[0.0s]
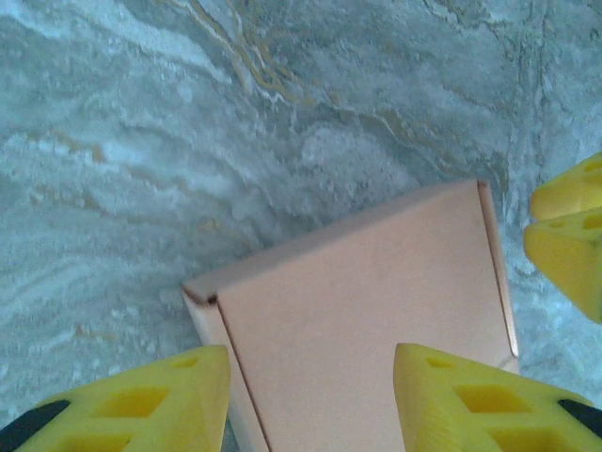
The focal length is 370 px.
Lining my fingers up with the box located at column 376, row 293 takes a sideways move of 2.8 cm to the right.
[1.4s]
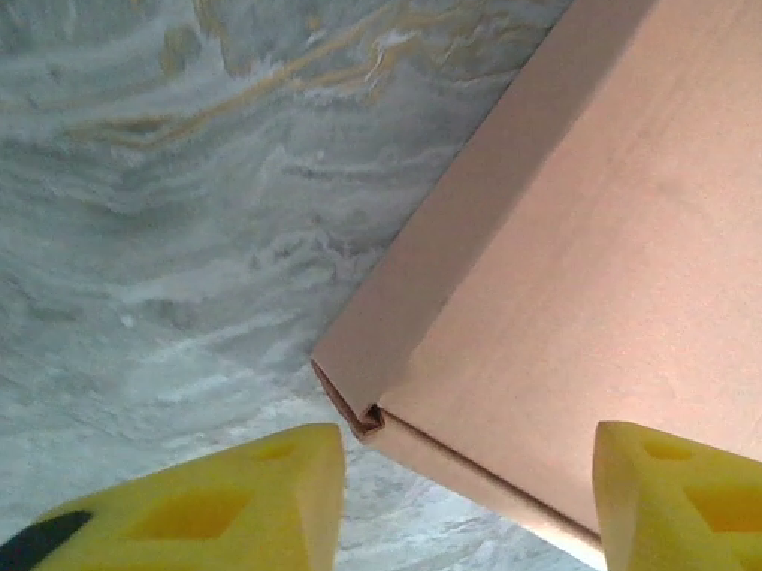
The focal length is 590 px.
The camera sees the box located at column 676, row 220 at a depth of 13.2 cm.
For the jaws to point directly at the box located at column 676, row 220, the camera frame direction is up.
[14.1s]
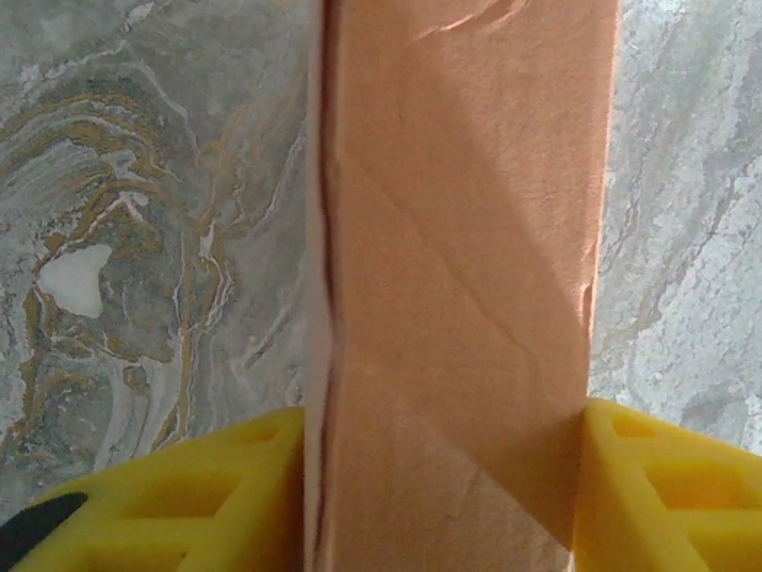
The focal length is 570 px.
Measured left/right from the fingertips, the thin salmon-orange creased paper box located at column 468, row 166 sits 0.3 cm to the right.
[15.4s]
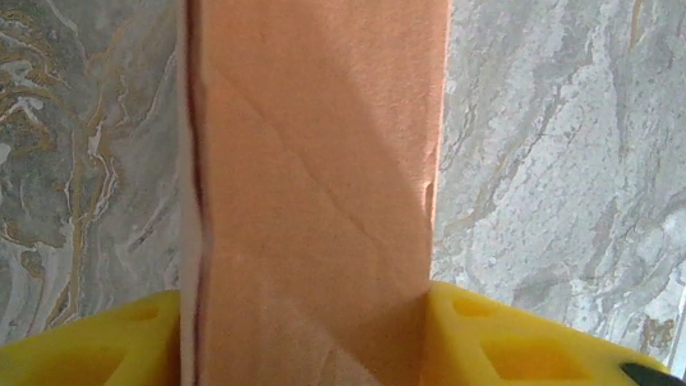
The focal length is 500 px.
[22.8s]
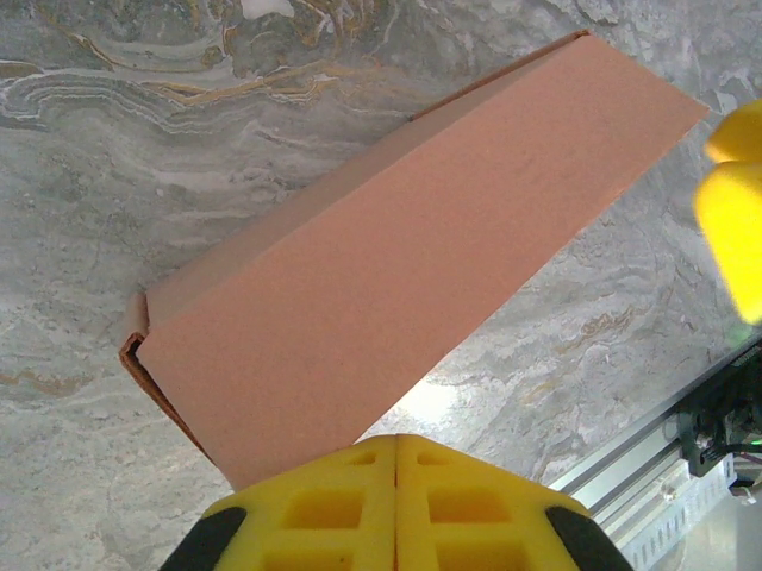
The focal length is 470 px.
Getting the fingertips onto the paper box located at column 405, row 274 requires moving 0.2 cm to the right, 3.2 cm up and 2.0 cm forward.
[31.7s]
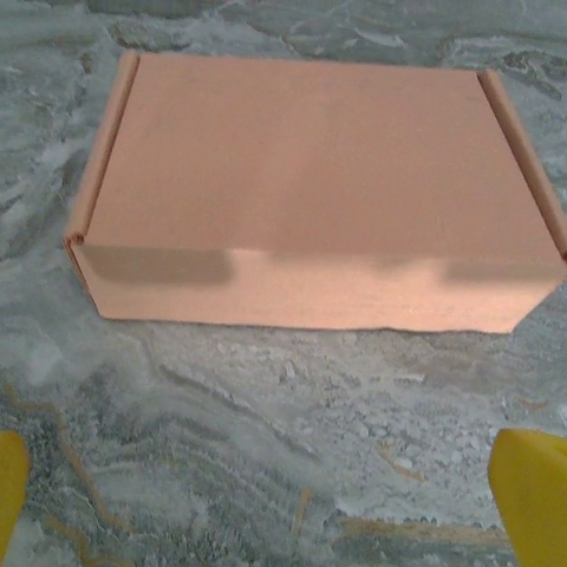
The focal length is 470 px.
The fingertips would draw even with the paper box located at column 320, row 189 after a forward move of 7.8 cm.
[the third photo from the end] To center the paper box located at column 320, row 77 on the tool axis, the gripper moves 0.3 cm to the right and 4.7 cm up.
